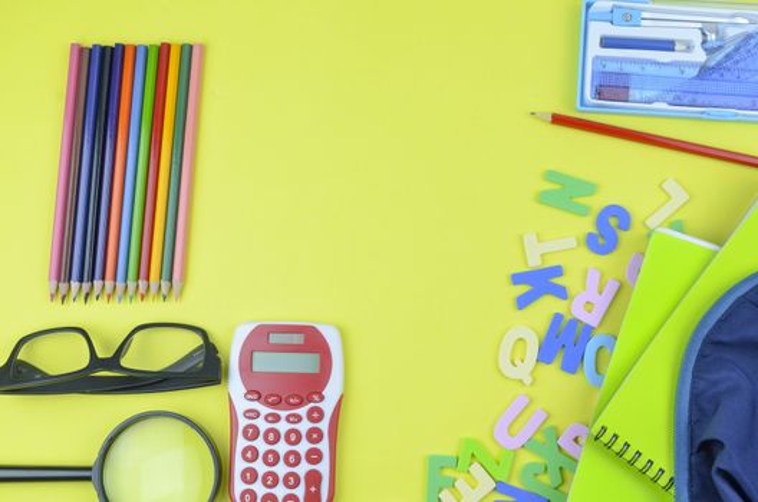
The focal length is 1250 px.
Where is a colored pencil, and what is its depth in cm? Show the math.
Pixel: (63, 164)
Opposite edges: (52, 299), (75, 43)
Span in pixels = sqrt((75 - 52)^2 + (299 - 43)^2) = 257 px
Real span ≈ 17.6 cm
Distance = focal length * real span / span in pixels = 1250 * 17.6 / 257 = 85.6 cm
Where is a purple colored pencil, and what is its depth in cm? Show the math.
Pixel: (108, 161)
Opposite edges: (96, 296), (119, 43)
Span in pixels = sqrt((119 - 96)^2 + (296 - 43)^2) = 254 px
Real span ≈ 17.4 cm
Distance = focal length * real span / span in pixels = 1250 * 17.4 / 254 = 85.6 cm
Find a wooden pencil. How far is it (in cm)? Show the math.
Pixel: (141, 175)
Opposite edges: (129, 299), (152, 46)
Span in pixels = sqrt((152 - 129)^2 + (299 - 46)^2) = 254 px
Real span ≈ 17.2 cm
Distance = focal length * real span / span in pixels = 1250 * 17.2 / 254 = 84.6 cm
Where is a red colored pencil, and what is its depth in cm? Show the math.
Pixel: (152, 164)
Opposite edges: (141, 296), (164, 43)
Span in pixels = sqrt((164 - 141)^2 + (296 - 43)^2) = 254 px
Real span ≈ 17.3 cm
Distance = focal length * real span / span in pixels = 1250 * 17.3 / 254 = 85.1 cm
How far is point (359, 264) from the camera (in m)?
0.849
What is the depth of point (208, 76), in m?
0.869
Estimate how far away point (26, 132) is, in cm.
87.1
